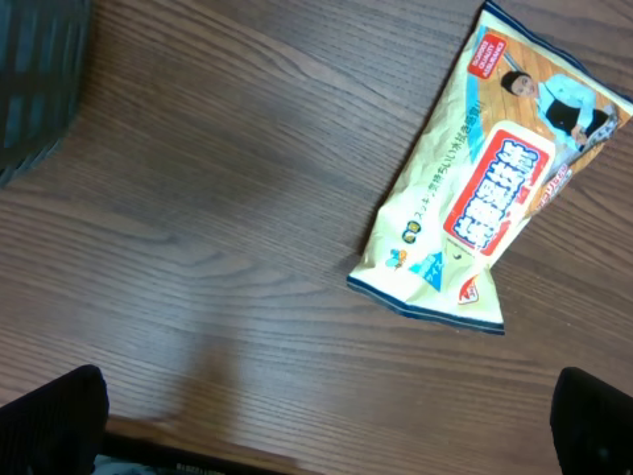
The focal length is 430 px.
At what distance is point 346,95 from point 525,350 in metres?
0.296

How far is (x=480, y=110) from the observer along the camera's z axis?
305 mm

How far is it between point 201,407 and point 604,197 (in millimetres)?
404

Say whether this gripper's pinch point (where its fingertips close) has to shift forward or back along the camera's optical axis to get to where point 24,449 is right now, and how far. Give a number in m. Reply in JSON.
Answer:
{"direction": "back", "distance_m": 0.021}

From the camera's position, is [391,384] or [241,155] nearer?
[241,155]

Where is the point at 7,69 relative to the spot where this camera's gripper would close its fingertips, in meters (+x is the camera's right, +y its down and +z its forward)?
(-0.125, -0.102, 0.078)

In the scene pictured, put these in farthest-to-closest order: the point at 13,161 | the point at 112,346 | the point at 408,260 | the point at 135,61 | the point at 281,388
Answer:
the point at 281,388
the point at 112,346
the point at 408,260
the point at 135,61
the point at 13,161

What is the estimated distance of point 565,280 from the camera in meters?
0.389

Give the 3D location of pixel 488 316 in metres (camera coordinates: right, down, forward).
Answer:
(0.137, 0.063, 0.338)

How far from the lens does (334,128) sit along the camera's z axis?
1.056ft

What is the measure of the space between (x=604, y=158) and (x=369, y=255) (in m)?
0.218

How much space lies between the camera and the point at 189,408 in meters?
0.388

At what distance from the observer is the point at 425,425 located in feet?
1.399

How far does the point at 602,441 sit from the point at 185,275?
1.032 ft

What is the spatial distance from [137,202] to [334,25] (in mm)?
192

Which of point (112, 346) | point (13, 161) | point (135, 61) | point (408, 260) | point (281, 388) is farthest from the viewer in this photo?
point (281, 388)

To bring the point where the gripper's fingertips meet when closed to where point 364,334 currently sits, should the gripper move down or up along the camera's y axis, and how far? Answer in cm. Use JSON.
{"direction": "down", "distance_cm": 5.3}

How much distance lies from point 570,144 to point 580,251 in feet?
0.415

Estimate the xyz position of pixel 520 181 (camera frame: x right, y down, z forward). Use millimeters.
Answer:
(147, -40, 305)

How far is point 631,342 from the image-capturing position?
0.422m

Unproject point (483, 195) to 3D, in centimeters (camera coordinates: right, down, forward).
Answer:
(12.2, -3.0, 31.1)

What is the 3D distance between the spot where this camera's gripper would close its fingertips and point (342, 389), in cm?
32.5

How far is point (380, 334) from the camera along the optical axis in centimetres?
38.5

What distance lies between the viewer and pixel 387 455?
0.434 m

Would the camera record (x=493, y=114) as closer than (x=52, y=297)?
Yes

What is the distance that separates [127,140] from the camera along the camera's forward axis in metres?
0.308

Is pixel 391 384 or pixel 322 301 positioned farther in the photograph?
pixel 391 384
